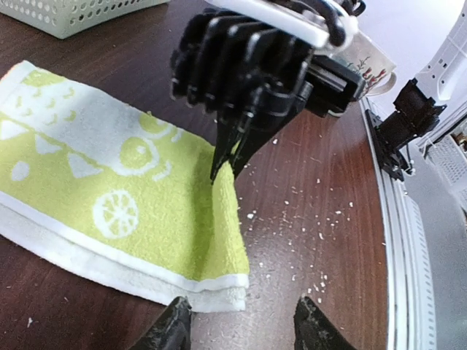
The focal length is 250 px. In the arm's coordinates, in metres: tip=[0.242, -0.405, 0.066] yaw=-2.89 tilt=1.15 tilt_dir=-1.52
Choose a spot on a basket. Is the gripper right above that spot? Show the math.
Basket: pixel (62, 18)
Where the gripper would land: (204, 321)
Error right in the image ≈ -0.213 m
Error up in the image ≈ 0.231 m
Image right, in the arm's axes = (cos(yaw), sin(yaw)) = (cos(-2.89), sin(-2.89)) = (-0.969, -0.249)
Image up, in the arm's axes = (-sin(yaw), cos(yaw)) = (0.249, -0.969)
Move = error right * image right + error up * image up = -0.213 * (-0.969, -0.249) + 0.231 * (0.249, -0.969) = (0.264, -0.171) m
Target = tip + move = (0.242, -0.405) + (0.264, -0.171) = (0.506, -0.576) m
Distance to move = sqrt(0.264^2 + (-0.171)^2) = 0.315 m
Lined up (within 0.02 m)? 0.315 >= 0.02, so no
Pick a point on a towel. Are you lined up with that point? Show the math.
Towel: pixel (109, 196)
Where the gripper would land: (204, 321)
Error right in the image ≈ -0.072 m
Error up in the image ≈ 0.060 m
Image right, in the arm's axes = (cos(yaw), sin(yaw)) = (cos(-2.89), sin(-2.89)) = (-0.969, -0.249)
Image up, in the arm's axes = (-sin(yaw), cos(yaw)) = (0.249, -0.969)
Move = error right * image right + error up * image up = -0.072 * (-0.969, -0.249) + 0.060 * (0.249, -0.969) = (0.085, -0.040) m
Target = tip + move = (0.242, -0.405) + (0.085, -0.040) = (0.327, -0.445) m
Distance to move = sqrt(0.085^2 + (-0.040)^2) = 0.094 m
Lined up (within 0.02 m)? 0.094 >= 0.02, so no
